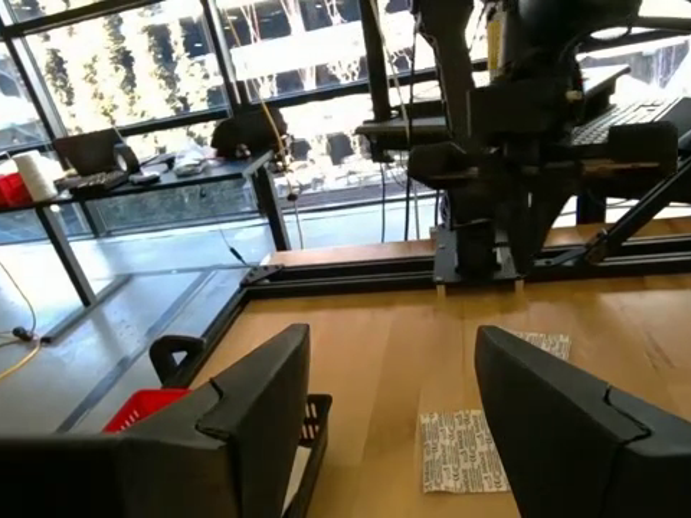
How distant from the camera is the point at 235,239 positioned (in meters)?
3.305

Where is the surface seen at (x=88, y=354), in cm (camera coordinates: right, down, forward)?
(-128.4, 47.9, 231.5)

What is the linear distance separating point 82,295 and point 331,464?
2.811m

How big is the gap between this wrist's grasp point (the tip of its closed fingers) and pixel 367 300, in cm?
58.4

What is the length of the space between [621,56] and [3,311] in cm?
420.4

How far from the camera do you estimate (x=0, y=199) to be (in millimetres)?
2158

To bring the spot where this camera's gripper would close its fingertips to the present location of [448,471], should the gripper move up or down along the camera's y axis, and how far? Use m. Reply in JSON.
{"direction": "down", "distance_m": 0.165}

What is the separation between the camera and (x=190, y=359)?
61.2 centimetres

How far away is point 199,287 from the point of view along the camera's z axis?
275.8 cm

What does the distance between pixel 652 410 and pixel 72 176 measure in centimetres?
272.4

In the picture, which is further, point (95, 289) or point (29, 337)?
point (95, 289)

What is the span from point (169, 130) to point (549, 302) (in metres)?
3.354

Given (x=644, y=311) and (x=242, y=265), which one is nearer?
(x=644, y=311)

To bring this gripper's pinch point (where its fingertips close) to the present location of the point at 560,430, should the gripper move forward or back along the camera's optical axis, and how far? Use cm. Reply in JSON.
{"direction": "back", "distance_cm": 3.9}

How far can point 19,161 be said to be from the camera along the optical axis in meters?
2.089

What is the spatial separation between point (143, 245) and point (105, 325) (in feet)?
3.783

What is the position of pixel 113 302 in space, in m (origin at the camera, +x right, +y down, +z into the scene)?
(-1.395, 0.264, 2.787)

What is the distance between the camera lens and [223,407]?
0.215 feet

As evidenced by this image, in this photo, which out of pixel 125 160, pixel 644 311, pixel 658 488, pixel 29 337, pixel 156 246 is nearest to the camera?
pixel 658 488

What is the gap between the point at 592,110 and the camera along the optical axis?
1081 millimetres

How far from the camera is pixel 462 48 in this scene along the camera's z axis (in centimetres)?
57.7

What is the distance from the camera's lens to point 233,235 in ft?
11.166

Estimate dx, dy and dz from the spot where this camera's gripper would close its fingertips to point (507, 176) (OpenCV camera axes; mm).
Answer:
(109, -82, 236)

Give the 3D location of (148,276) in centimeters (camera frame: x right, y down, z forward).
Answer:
(-128.0, 11.8, 303.2)

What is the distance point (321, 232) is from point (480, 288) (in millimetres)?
2340

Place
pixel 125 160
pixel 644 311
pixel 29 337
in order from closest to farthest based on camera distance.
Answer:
pixel 644 311 → pixel 125 160 → pixel 29 337

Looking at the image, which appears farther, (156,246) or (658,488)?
(156,246)
